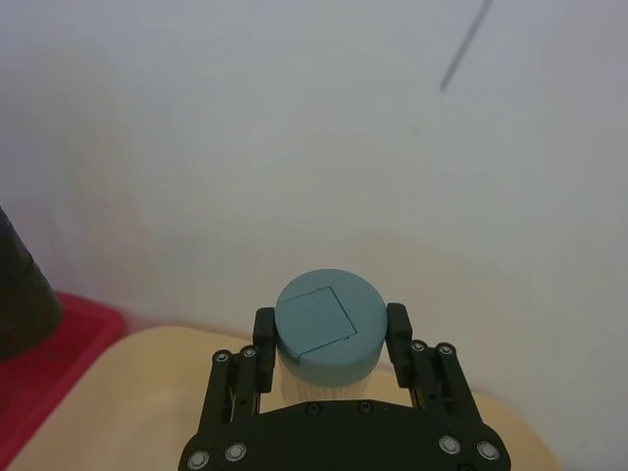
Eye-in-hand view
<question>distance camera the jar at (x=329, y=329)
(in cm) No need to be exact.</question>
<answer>The depth is 17 cm.</answer>
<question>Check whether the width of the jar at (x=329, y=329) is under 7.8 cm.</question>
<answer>yes</answer>
